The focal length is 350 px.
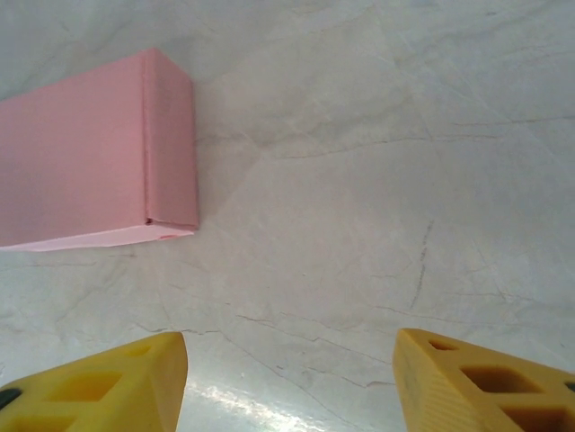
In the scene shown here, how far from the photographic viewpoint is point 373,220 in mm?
189

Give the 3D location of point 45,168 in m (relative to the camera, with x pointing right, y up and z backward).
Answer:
(-0.148, 0.030, -0.217)

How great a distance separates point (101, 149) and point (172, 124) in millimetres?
42

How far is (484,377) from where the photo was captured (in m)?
0.07

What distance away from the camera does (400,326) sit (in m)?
0.18

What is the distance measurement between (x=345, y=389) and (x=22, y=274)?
0.866 ft

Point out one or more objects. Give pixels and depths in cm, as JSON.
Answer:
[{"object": "paper box", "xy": [91, 153], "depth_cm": 20.5}]

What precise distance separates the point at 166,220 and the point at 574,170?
203 mm

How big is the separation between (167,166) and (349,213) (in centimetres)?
10.7

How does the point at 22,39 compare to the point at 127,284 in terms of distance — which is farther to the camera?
the point at 22,39

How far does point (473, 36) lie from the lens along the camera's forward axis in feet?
0.59

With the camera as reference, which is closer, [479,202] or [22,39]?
[479,202]

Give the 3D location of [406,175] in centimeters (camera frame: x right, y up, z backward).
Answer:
(6.5, 2.2, -18.5)

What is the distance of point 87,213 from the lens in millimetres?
202

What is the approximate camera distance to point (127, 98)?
0.20 metres

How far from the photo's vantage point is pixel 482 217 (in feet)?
0.56

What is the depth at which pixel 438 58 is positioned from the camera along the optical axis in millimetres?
184

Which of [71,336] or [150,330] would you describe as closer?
[150,330]
